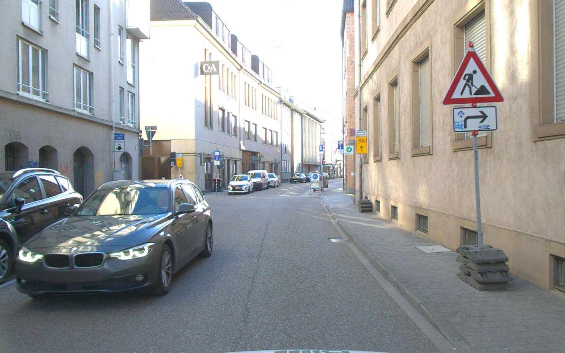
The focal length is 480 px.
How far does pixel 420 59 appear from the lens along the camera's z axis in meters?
11.3

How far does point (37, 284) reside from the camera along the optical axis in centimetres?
706

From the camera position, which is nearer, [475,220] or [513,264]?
[513,264]

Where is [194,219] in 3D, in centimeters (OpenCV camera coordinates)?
(-151, 71, 778)

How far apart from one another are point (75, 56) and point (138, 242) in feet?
42.4

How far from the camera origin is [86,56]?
1773 centimetres

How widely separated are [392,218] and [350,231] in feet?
8.61

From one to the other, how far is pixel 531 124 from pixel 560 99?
48 centimetres

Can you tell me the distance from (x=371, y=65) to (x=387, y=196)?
5598 millimetres

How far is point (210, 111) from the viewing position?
3967 centimetres

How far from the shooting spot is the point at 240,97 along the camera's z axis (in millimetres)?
50455

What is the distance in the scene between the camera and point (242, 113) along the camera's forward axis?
168 ft

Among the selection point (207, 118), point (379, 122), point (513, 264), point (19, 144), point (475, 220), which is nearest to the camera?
point (513, 264)

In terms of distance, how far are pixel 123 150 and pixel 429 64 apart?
1318 cm

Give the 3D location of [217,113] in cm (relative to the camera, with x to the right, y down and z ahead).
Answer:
(-607, -499, 4112)

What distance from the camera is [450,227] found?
364 inches

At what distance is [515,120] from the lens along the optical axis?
21.6 ft

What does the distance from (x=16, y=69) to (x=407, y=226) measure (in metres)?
11.4

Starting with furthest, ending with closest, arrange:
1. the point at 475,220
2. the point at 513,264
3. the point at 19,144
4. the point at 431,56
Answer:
1. the point at 19,144
2. the point at 431,56
3. the point at 475,220
4. the point at 513,264

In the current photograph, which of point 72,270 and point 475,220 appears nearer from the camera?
point 72,270

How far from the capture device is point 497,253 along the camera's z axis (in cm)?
711

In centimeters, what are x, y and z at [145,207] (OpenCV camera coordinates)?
(-255, 58, 855)

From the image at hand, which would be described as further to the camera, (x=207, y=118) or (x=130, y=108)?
(x=207, y=118)
